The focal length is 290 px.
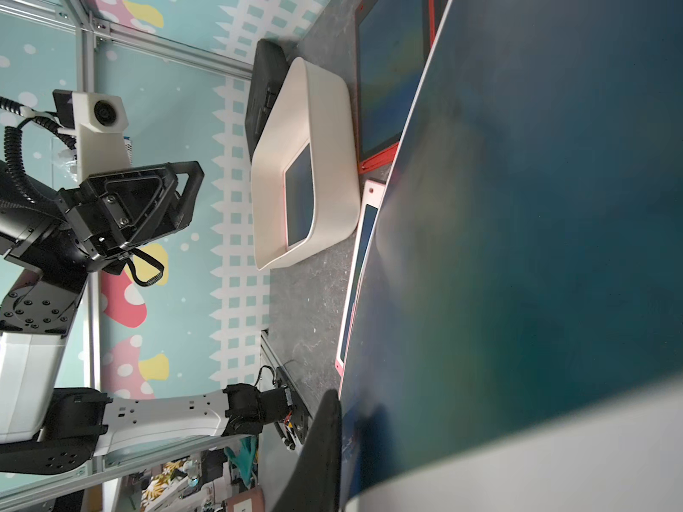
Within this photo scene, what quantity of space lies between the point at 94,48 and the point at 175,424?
79.3cm

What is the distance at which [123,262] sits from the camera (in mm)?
353

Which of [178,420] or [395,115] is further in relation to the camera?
[178,420]

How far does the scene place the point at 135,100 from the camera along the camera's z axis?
28.83 inches

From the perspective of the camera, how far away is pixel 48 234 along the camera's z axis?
311 mm

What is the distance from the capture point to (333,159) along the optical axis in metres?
0.370

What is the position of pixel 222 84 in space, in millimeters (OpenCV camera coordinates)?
(-333, -451, 811)

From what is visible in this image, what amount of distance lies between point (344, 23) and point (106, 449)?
0.694 m

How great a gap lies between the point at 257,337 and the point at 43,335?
0.629m

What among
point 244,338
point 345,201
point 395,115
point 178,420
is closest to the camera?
point 395,115

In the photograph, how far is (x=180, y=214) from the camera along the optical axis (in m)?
0.304

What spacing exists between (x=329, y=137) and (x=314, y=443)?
0.356 meters

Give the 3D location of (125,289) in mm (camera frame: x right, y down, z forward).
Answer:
(-560, 81, 771)

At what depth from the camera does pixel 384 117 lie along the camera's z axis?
346 millimetres

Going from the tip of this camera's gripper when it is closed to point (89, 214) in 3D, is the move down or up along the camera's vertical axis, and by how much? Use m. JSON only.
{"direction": "up", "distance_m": 0.083}

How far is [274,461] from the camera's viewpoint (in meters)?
0.808

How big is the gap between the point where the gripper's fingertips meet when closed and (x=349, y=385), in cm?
1.2

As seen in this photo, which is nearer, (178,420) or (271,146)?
(178,420)

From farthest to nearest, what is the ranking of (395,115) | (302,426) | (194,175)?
1. (302,426)
2. (395,115)
3. (194,175)

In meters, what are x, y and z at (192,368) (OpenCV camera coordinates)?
(-0.437, 0.310, 0.873)

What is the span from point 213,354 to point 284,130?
2.177ft

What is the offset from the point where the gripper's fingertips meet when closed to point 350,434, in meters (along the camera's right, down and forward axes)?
(-0.002, 0.004, -0.005)

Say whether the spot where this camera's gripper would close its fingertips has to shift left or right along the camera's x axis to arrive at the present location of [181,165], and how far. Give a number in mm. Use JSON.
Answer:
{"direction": "left", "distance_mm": 154}

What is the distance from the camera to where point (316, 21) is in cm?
53.9

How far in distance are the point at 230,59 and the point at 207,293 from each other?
0.618 meters

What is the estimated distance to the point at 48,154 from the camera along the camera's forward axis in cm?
67.2
